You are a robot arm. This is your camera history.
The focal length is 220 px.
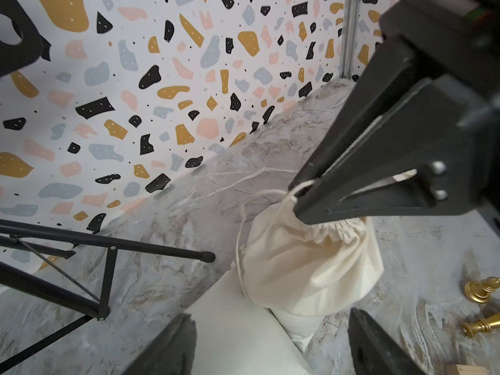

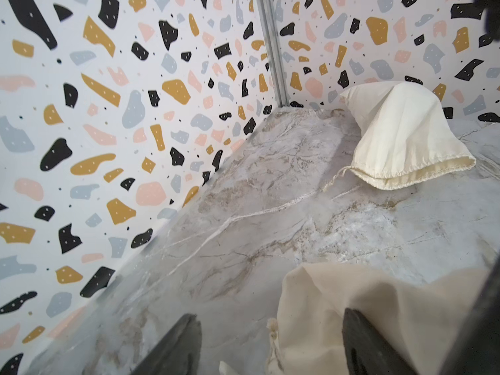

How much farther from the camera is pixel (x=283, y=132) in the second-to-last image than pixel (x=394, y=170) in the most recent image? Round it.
10 in.
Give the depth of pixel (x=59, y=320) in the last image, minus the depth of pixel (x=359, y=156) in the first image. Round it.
12 in.
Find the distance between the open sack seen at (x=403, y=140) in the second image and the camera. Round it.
14 in.
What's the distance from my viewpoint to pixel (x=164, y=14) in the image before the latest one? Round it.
16 in.
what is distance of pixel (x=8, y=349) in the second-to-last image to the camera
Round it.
15 in.
